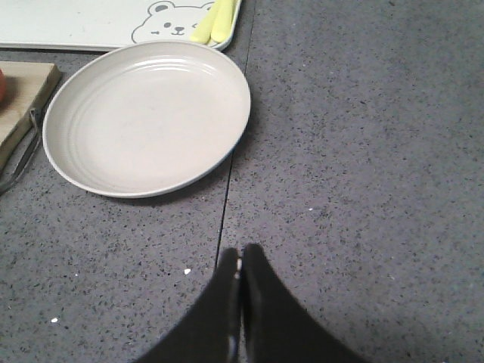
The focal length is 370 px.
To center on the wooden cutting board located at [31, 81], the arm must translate left.
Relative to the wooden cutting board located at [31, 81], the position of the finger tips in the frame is lower.
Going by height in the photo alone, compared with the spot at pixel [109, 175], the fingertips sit lower.
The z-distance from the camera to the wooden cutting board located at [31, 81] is 16.1 inches.
